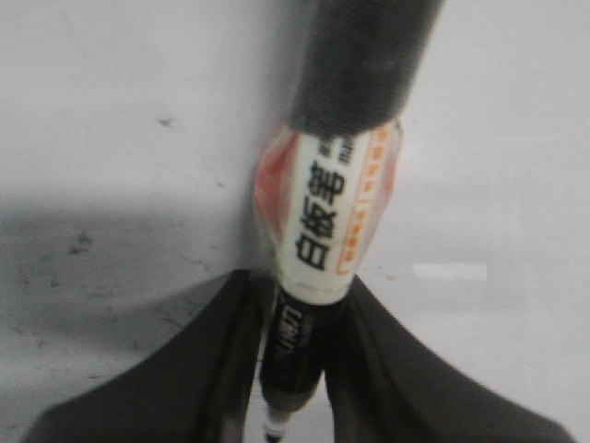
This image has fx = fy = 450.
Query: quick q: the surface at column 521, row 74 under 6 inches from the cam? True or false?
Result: true
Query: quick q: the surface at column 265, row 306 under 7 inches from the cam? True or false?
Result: true
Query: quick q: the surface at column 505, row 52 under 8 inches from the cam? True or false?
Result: true
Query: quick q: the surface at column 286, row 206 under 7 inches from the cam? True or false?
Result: true
